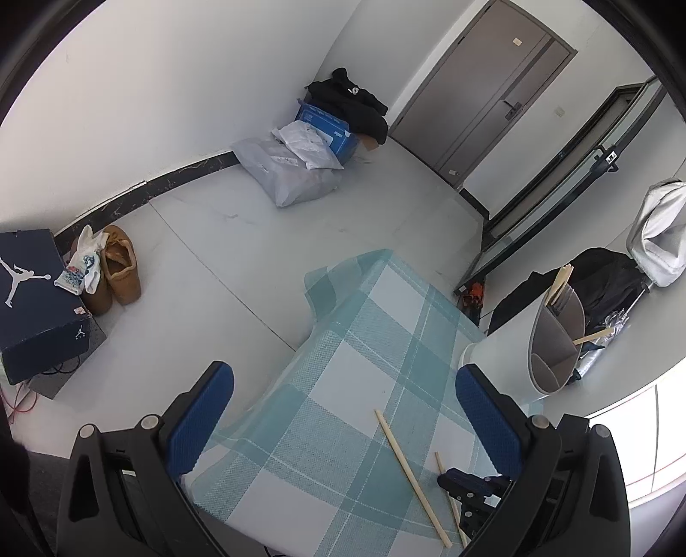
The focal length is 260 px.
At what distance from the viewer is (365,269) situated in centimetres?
36.3

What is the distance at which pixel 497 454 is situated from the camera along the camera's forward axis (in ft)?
0.213

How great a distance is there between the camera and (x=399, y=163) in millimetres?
1828

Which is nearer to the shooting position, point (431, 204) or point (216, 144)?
point (216, 144)

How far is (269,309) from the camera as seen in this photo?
28.06 inches

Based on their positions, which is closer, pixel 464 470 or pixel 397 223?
pixel 464 470

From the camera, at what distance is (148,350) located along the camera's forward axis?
19.43 inches

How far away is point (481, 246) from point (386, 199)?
86.3cm

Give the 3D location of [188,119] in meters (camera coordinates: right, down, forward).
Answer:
(-0.486, -0.544, 0.592)

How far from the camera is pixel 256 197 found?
918 millimetres

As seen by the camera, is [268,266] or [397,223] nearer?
[268,266]

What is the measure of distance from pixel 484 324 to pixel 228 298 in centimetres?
95.3

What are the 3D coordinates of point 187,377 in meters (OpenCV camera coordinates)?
(-0.359, 0.197, 0.515)

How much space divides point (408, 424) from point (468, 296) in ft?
3.340

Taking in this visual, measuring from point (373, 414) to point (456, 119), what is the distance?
2455mm

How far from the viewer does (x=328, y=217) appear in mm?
1048

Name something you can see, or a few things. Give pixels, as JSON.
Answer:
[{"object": "navy shoebox", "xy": [30, 296]}]

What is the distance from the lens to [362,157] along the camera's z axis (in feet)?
5.089
